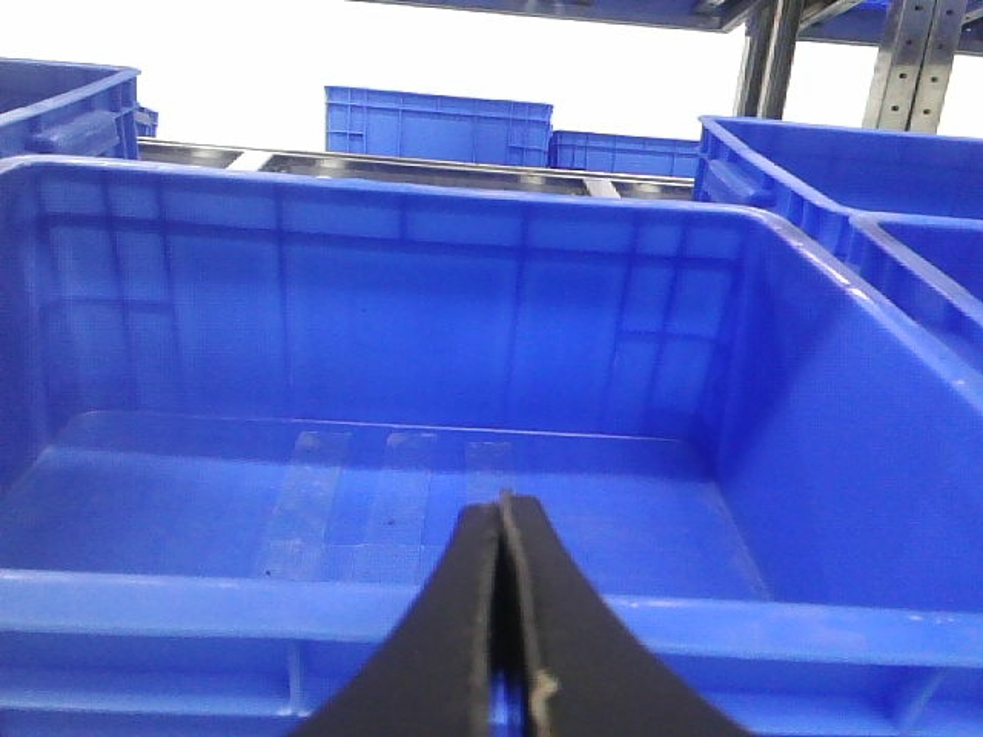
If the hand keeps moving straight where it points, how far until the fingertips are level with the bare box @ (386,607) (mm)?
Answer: approximately 28 millimeters
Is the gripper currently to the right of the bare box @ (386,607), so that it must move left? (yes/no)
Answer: yes
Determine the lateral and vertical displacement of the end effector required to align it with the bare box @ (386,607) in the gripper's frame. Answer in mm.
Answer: 24 millimeters left and 32 millimeters down
